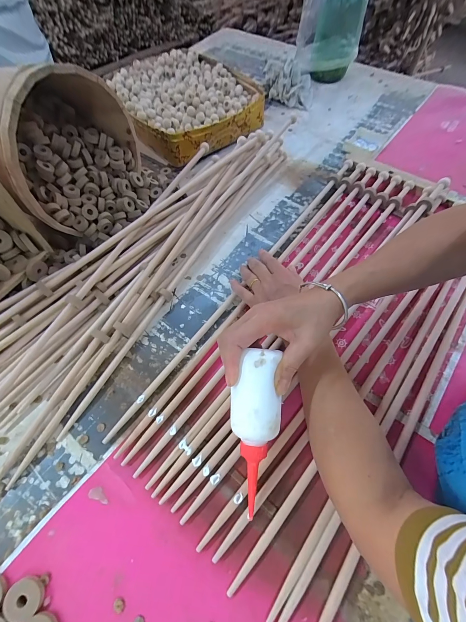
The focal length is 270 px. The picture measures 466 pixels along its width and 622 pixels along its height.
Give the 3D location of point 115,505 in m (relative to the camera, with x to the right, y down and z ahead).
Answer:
(-0.140, 0.231, 0.293)

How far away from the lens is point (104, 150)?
1.649 ft

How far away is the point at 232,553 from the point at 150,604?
95 millimetres

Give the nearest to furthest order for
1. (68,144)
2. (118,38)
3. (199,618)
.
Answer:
(199,618)
(68,144)
(118,38)

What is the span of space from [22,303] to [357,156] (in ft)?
2.30

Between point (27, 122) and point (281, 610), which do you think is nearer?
point (281, 610)

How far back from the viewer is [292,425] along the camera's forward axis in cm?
34.4

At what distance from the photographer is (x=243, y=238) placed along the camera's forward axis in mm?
533

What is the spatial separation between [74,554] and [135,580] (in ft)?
0.24

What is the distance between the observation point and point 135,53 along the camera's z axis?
2189 millimetres

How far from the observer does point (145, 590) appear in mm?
253

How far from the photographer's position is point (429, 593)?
0.16m

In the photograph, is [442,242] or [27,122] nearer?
[442,242]

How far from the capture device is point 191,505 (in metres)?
0.29

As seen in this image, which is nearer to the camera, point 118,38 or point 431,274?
point 431,274

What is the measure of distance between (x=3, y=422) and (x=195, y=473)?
268mm

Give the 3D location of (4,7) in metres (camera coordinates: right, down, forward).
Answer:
(-1.142, -1.484, 1.419)

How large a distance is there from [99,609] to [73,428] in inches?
7.56

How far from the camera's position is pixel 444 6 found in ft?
3.44

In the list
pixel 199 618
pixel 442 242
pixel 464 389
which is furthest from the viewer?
pixel 464 389

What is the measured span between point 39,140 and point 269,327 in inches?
18.82

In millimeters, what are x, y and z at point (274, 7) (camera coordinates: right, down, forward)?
(158, -1229, 1254)

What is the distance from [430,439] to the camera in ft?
1.13
